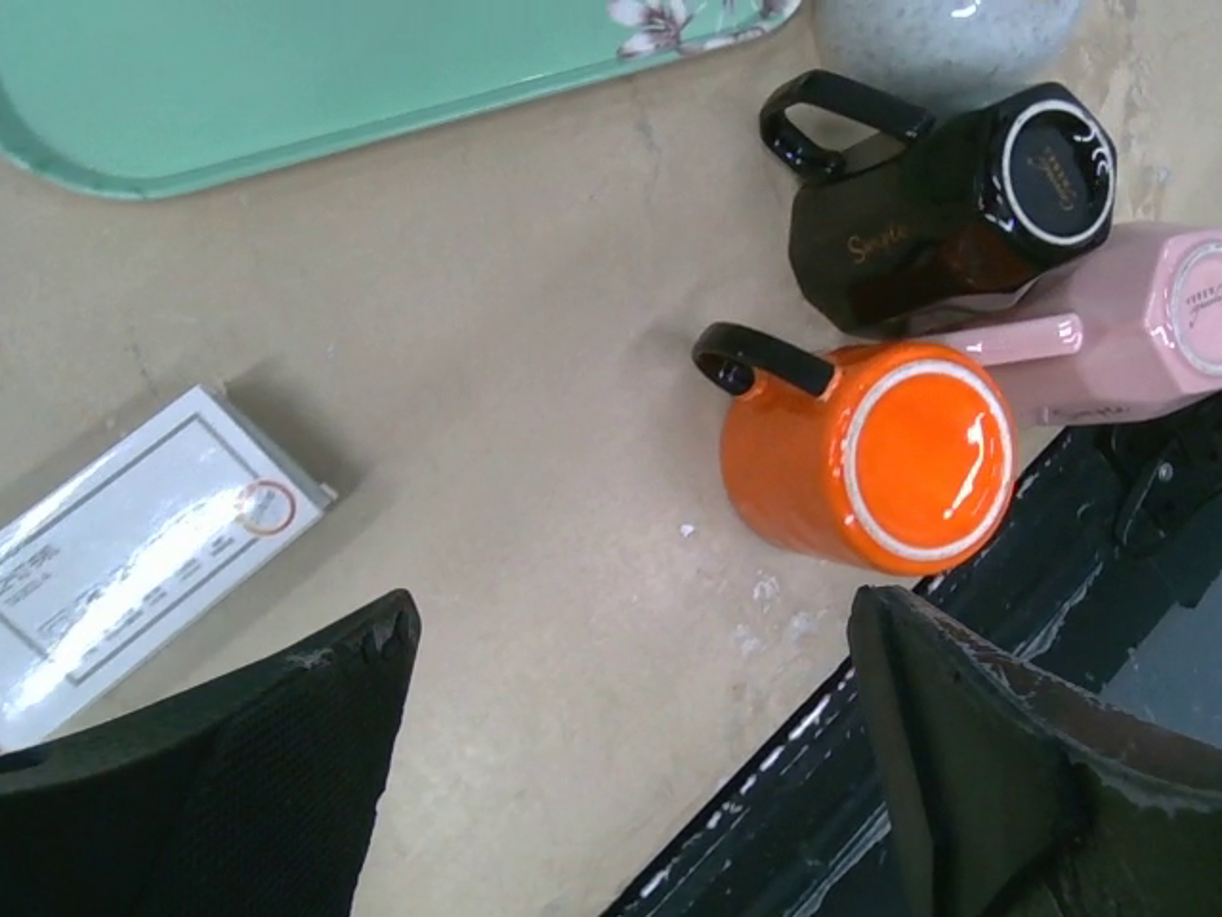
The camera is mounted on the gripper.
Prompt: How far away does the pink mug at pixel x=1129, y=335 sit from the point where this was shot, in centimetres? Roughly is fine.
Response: 29 centimetres

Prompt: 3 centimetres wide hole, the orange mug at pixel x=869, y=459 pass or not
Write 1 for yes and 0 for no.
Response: 0

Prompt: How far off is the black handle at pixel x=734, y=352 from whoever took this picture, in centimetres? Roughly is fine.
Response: 29 centimetres

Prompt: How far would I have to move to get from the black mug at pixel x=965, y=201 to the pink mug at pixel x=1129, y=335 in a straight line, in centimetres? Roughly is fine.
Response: 8 centimetres

